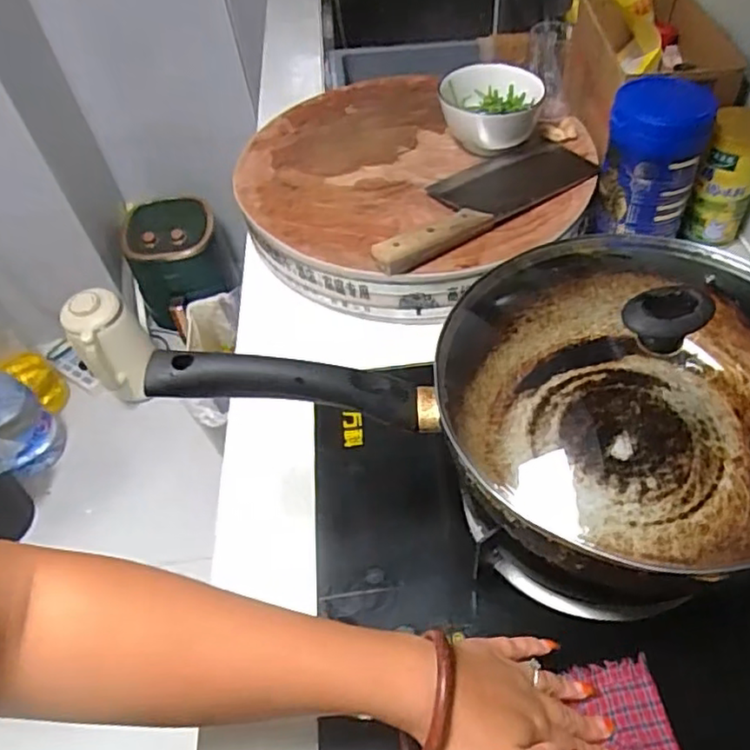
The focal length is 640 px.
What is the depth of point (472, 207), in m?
0.68
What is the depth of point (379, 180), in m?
0.72
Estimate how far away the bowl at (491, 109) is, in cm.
76.3
